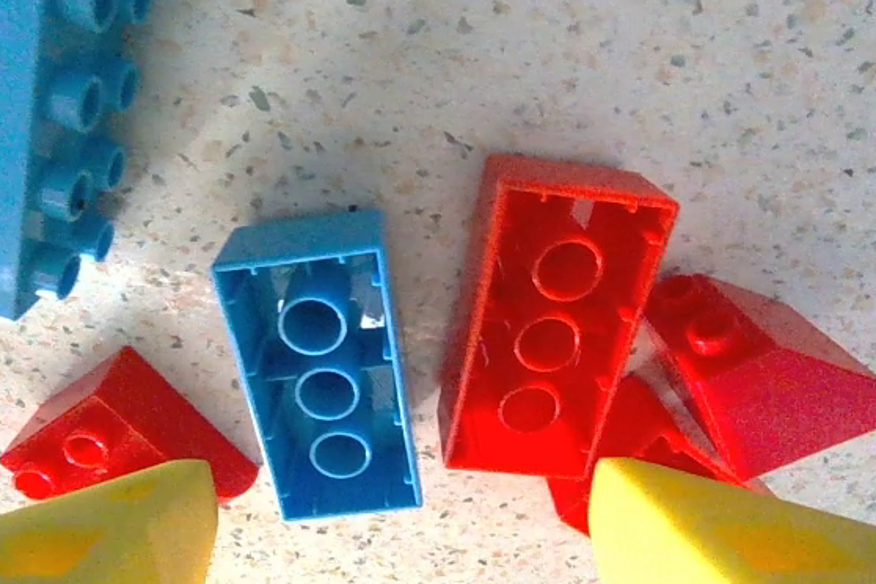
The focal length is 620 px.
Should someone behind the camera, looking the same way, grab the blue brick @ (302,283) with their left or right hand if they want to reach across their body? right
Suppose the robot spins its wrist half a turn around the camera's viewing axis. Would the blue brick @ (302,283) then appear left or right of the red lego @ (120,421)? left
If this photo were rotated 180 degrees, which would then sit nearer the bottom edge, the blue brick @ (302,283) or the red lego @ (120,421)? the blue brick
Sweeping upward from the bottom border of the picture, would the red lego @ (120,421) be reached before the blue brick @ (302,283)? yes
